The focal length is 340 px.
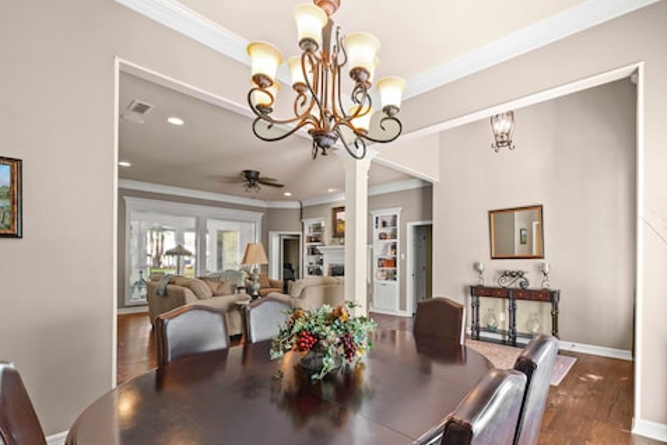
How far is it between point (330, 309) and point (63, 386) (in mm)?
1852

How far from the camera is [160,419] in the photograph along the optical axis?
1.05 meters

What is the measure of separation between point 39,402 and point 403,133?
11.2ft

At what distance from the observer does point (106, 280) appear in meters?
2.36

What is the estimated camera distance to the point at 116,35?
8.17 feet

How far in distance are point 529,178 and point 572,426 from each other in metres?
3.37

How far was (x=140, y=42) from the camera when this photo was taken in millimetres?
2583

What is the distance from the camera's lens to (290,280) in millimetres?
10015

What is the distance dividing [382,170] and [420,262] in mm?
2069

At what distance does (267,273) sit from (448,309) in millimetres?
8193

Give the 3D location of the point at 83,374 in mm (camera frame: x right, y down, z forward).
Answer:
(-1529, 960, 2235)

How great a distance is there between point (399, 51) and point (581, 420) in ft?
10.6

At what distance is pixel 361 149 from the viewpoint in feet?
12.4

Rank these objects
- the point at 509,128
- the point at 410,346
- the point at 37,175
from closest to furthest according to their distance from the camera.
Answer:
the point at 410,346
the point at 37,175
the point at 509,128

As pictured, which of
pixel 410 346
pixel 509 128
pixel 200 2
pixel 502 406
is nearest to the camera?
pixel 502 406

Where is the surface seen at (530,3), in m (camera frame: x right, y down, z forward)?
(1.38, -1.50, 2.32)

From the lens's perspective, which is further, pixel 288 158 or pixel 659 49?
pixel 288 158

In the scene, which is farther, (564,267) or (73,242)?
(564,267)

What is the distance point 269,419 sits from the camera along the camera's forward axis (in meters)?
1.02

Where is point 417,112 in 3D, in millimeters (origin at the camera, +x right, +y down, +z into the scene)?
(875, -1083, 3419)

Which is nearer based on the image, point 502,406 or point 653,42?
point 502,406

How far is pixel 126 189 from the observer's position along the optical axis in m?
7.69

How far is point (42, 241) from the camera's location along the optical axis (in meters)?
2.17
